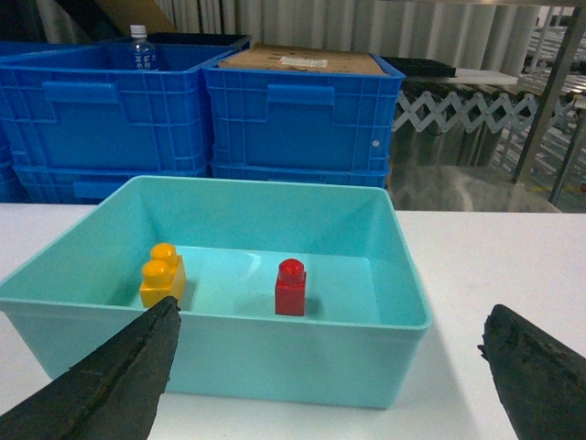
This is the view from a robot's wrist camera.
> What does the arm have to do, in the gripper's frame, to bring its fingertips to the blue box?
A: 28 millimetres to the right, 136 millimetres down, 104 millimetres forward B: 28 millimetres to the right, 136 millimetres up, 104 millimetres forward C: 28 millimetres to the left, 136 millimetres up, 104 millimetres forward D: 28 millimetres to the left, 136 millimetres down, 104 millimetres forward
D
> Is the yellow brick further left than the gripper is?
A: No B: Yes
B
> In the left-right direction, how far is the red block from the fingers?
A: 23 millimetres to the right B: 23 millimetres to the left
B
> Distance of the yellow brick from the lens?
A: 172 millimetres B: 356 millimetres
B
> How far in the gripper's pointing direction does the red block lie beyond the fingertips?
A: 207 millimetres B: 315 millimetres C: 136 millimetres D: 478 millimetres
A
